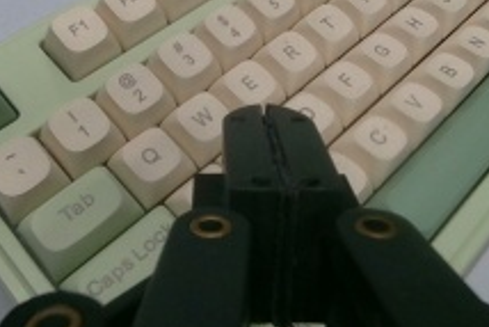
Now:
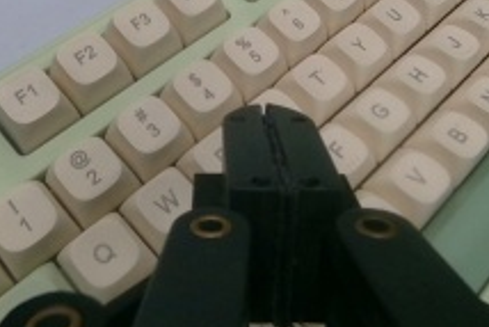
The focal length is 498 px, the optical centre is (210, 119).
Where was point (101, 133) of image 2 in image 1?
[145, 61]
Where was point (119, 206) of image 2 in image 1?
[161, 122]
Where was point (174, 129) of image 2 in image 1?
[207, 60]
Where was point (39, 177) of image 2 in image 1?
[92, 95]
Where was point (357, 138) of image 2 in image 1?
[363, 70]
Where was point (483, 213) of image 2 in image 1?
[470, 132]
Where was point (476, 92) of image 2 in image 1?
[465, 38]
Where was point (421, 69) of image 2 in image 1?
[417, 18]
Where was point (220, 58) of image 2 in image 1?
[244, 4]
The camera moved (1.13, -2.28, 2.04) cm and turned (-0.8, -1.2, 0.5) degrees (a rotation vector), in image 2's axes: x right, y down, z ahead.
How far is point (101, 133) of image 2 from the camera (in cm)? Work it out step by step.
Same point in image 1: (145, 61)
Lens distortion: small
Corrected for the turn = (145, 61) rotated by (0.8, 1.2, -0.5) degrees = (155, 55)
Disparity in y = 55 - 133 = -78 px
Pixels from centre = 55 - 119 = -64 px
Depth = (focal length * move down - pixels from centre * move ahead) / disparity = (498 * (-2.28) - (-64) * 2.04) / (-78) = (-1135.44 - (-130.56)) / (-78) = -1004.88 / (-78) = 12.9 cm
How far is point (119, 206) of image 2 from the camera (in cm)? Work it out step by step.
Same point in image 1: (161, 122)
Lens distortion: small
Corrected for the turn = (161, 122) rotated by (0.8, 1.2, -0.5) degrees = (172, 115)
Disparity in y = 115 - 206 = -91 px
Pixels from centre = 115 - 119 = -4 px
Depth = (focal length * move down - pixels from centre * move ahead) / disparity = (498 * (-2.28) - (-4) * 2.04) / (-91) = (-1135.44 - (-8.16)) / (-91) = -1127.28 / (-91) = 12.4 cm
